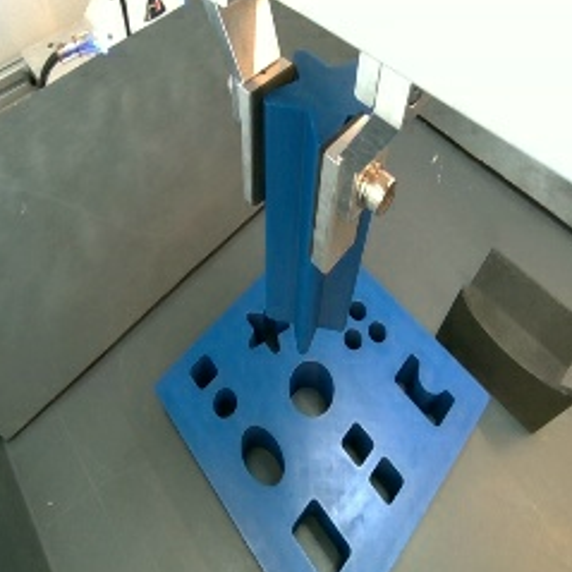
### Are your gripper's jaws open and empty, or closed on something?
They are closed on a blue, star-shaped piece.

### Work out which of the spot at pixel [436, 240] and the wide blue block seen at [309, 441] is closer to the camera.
wide blue block seen at [309, 441]

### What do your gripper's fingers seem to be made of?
They seem to be made of metal.

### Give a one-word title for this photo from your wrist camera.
Insertion

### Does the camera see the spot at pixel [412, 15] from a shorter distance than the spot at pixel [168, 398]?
yes

